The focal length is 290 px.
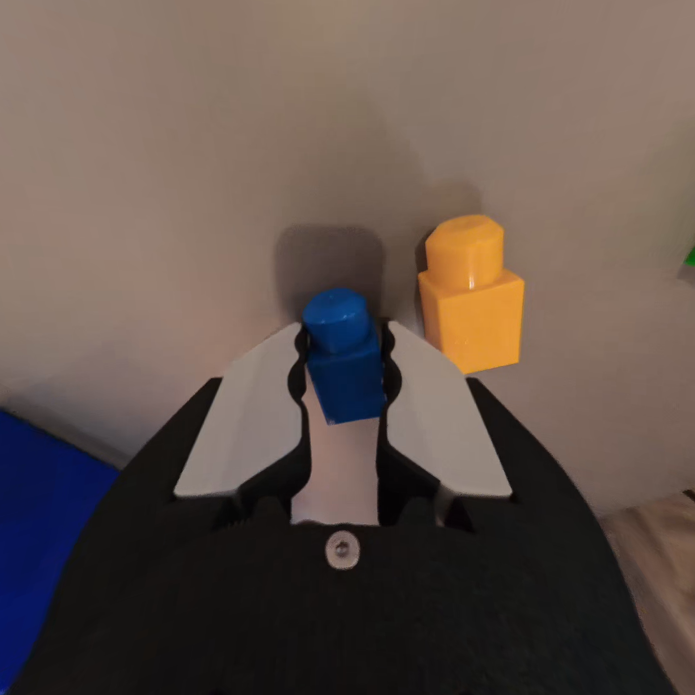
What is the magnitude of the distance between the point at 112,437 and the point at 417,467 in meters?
0.206

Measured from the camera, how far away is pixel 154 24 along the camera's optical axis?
0.085 m

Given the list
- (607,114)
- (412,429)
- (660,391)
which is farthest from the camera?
(660,391)

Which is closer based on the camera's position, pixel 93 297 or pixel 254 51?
pixel 254 51

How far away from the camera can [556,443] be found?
0.678 ft

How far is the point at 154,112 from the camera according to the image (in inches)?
3.80

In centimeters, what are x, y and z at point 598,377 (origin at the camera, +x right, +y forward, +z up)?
(14.8, 17.1, -1.7)

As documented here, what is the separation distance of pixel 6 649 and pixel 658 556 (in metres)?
0.489

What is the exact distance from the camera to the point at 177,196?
4.34 inches

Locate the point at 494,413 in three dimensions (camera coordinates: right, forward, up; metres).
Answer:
(0.040, 0.080, -0.018)

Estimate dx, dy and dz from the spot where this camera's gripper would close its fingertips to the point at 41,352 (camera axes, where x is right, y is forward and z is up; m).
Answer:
(-0.153, 0.003, -0.012)

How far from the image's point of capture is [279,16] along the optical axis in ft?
0.281

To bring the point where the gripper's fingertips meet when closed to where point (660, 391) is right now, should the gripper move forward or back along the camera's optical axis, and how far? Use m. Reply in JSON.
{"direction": "forward", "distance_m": 0.037}

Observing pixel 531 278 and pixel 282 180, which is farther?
pixel 531 278

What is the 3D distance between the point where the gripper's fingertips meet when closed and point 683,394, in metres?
0.218

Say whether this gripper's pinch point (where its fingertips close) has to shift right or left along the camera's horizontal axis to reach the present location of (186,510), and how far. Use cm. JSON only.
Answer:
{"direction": "left", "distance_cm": 3.1}

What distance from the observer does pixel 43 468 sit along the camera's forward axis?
0.168 m

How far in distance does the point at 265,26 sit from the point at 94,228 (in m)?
0.095

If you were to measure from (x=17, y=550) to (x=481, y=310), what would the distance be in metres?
0.242

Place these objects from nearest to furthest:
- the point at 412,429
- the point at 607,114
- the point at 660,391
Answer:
the point at 412,429 < the point at 607,114 < the point at 660,391

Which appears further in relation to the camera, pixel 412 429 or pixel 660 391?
pixel 660 391

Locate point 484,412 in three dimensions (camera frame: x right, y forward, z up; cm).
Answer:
(3.8, 8.1, -1.8)

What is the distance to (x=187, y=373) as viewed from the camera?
159mm

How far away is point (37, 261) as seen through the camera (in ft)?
0.400

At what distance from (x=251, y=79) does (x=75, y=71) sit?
0.053 metres

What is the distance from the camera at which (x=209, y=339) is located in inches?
5.78

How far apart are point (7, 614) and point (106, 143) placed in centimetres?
20.4
